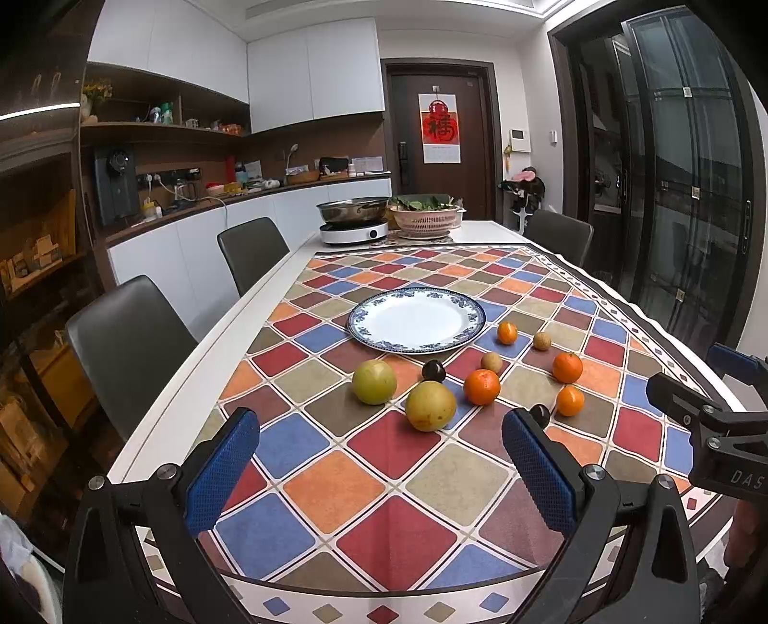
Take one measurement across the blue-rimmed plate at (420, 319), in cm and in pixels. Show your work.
True span: about 21.5 cm
Edge pixels: (347, 320), (485, 320)
Span in the image = 485 - 347 = 138 px
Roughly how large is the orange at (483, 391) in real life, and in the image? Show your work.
True span: about 3.8 cm
Edge pixels: (476, 369), (487, 404)
Span in the image = sqrt((487 - 476)^2 + (404 - 369)^2) = 37 px
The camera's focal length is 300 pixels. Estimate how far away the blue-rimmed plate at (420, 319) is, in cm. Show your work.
Depth = focal length * true span / span in the image = 300 * 21.5 / 138 = 46.7 cm
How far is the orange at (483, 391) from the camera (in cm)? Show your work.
Depth = focal length * true span / span in the image = 300 * 3.8 / 37 = 30.8 cm
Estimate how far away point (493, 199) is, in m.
2.282
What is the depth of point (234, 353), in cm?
43.1
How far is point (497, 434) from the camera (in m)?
0.260
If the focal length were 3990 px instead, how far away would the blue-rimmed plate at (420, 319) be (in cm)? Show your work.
Depth = focal length * true span / span in the image = 3990 * 21.5 / 138 = 621.6 cm
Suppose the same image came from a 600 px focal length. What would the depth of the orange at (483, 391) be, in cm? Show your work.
Depth = focal length * true span / span in the image = 600 * 3.8 / 37 = 61.6 cm
